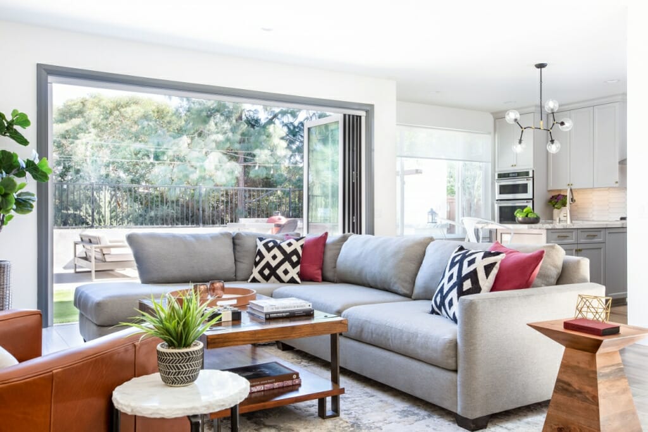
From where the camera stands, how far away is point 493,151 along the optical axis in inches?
338

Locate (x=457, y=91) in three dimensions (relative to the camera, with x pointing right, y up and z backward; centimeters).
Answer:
(171, 159, -709)

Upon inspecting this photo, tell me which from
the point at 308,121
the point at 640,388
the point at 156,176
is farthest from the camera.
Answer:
the point at 156,176

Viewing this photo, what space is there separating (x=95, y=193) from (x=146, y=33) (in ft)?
17.5

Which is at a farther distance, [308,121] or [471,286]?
[308,121]

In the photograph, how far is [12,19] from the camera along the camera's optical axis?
4500mm

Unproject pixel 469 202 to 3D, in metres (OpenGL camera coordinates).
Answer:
(2.23, 0.20, -8.49)

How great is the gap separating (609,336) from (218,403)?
146 centimetres

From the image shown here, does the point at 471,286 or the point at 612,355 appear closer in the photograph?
the point at 612,355

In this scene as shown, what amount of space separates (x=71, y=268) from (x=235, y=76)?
5236 mm

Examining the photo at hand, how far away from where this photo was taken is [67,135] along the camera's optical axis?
995 centimetres

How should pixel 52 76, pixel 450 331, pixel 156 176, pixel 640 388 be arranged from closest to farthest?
1. pixel 450 331
2. pixel 640 388
3. pixel 52 76
4. pixel 156 176

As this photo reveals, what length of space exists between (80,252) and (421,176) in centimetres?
553

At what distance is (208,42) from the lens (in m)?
5.12

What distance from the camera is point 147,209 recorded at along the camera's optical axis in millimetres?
9977

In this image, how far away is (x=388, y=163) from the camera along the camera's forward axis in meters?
6.56

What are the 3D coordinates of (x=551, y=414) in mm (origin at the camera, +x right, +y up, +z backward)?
(918, -802, -2244)

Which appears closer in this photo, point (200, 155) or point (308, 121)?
point (308, 121)

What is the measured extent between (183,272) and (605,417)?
3091mm

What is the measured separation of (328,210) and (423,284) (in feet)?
11.6

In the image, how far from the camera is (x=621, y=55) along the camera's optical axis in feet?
17.9

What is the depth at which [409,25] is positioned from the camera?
15.3 feet

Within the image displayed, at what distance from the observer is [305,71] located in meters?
6.00
